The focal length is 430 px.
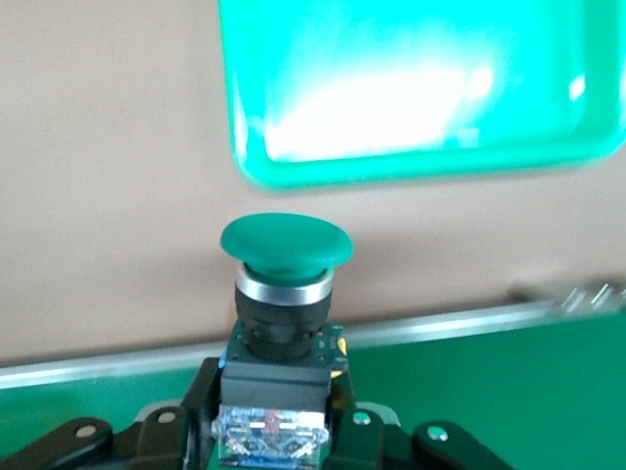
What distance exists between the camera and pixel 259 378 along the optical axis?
0.438ft

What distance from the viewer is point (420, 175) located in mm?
279

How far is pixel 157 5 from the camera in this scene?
0.30m

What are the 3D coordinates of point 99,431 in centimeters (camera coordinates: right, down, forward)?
(-5.5, 5.0, 11.0)

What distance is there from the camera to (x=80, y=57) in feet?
1.01

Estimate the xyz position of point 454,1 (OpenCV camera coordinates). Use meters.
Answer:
(0.095, -0.157, 0.287)

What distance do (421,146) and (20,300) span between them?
0.33 meters

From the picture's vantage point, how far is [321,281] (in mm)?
131

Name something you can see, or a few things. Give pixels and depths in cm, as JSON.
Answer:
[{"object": "green-capped button", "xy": [283, 243], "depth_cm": 13.3}]

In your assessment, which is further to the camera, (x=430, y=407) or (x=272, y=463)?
(x=430, y=407)

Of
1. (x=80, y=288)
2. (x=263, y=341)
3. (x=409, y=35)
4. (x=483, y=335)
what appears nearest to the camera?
(x=263, y=341)

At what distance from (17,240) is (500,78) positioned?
1.225 ft

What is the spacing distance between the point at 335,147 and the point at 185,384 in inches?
7.16

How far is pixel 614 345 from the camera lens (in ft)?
0.78

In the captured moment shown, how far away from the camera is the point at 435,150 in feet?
0.97

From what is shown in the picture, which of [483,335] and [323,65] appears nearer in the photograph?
[483,335]

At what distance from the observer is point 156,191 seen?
317 millimetres

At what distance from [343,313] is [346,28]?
0.20m
